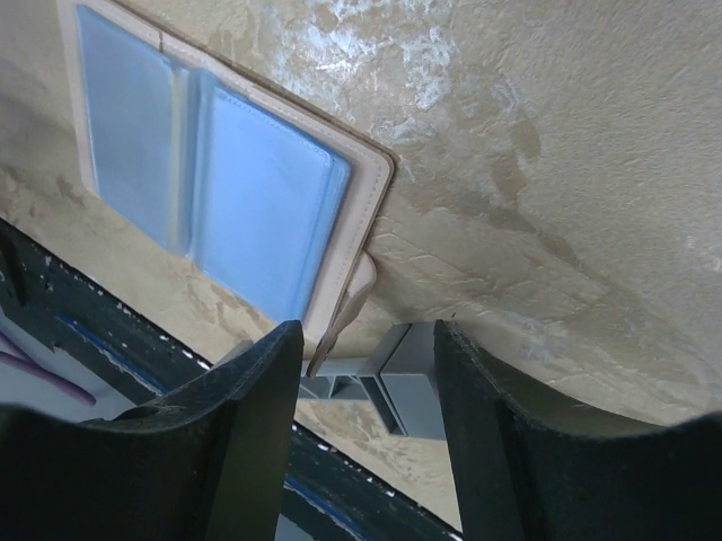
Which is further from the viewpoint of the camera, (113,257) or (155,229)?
(113,257)

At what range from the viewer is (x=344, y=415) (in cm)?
24.0

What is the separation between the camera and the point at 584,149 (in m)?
0.120

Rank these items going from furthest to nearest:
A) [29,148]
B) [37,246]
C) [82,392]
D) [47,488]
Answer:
1. [82,392]
2. [37,246]
3. [29,148]
4. [47,488]

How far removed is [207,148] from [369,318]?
0.097 meters

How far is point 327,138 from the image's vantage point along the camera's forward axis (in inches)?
5.97

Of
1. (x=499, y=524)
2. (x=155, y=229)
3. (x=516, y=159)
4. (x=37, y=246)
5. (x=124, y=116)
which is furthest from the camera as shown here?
(x=37, y=246)

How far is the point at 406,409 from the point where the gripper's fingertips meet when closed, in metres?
0.035

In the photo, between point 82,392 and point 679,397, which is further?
point 82,392

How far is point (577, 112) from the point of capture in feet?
0.381

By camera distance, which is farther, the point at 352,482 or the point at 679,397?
the point at 352,482

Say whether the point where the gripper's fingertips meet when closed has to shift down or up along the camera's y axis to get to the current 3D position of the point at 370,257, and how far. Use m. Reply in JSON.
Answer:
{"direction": "up", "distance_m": 0.026}

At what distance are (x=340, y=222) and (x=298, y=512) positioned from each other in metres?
0.247

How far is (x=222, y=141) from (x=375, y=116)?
6.5 centimetres

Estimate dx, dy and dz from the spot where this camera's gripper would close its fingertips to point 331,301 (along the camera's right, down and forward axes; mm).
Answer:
(-15, -8, 42)

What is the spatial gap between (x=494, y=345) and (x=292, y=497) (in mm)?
217

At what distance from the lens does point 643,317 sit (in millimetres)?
136

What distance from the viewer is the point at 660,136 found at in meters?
0.110

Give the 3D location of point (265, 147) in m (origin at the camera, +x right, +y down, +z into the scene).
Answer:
(-0.038, -0.048, 0.163)

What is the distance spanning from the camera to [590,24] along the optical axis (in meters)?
0.105

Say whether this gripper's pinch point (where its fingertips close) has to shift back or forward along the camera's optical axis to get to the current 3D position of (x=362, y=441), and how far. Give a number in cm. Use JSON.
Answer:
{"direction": "forward", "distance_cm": 9.5}

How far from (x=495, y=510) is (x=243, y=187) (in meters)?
0.147

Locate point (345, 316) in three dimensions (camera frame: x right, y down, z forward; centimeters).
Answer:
(-1.1, 1.7, 19.7)

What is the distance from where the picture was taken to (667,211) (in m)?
0.118

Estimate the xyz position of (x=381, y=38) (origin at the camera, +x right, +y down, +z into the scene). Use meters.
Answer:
(0.004, -0.071, 0.130)

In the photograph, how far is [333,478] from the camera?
0.906ft

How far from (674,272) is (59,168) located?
0.298 metres
